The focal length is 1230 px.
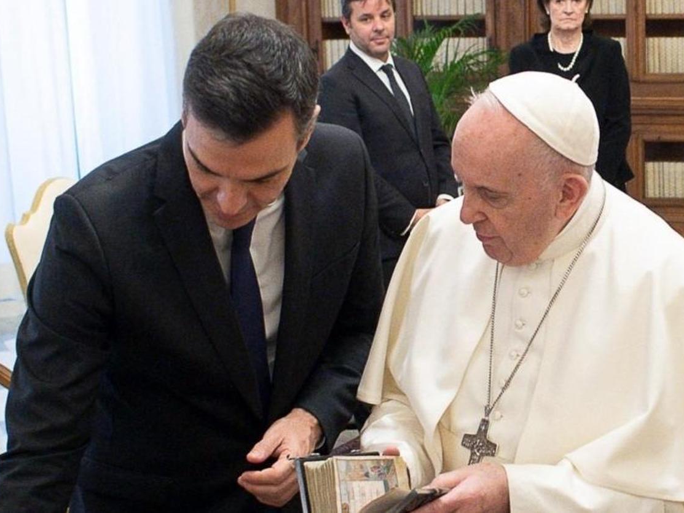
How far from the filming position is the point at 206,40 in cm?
201

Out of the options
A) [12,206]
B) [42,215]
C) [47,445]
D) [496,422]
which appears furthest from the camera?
[12,206]

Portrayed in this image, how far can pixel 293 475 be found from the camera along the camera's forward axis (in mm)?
2285

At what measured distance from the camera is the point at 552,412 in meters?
2.40

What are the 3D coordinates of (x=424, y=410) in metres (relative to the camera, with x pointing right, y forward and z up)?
(0.17, 2.55, -0.32)

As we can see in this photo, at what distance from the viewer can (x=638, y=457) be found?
2.35 meters

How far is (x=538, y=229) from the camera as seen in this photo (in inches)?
94.0

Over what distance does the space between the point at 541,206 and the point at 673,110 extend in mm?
7374

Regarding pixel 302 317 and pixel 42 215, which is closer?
pixel 302 317

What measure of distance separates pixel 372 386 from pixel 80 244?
2.63ft

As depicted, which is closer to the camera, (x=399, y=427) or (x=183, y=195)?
(x=183, y=195)

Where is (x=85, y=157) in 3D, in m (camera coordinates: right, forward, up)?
(-1.85, 8.88, 0.71)

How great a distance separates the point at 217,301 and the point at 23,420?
1.31 ft

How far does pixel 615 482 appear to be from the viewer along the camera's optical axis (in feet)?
7.68

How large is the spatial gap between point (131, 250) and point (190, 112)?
1.03ft

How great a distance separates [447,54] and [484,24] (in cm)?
65

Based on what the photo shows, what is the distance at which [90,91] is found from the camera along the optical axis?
879 cm

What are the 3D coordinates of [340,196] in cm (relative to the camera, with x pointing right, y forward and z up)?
(0, 246, 12)

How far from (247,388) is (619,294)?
0.76 metres

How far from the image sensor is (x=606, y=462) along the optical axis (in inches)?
91.5

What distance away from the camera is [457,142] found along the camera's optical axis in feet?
7.61

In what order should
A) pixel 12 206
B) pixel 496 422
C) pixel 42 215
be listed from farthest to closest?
1. pixel 12 206
2. pixel 42 215
3. pixel 496 422

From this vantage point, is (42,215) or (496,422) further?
(42,215)
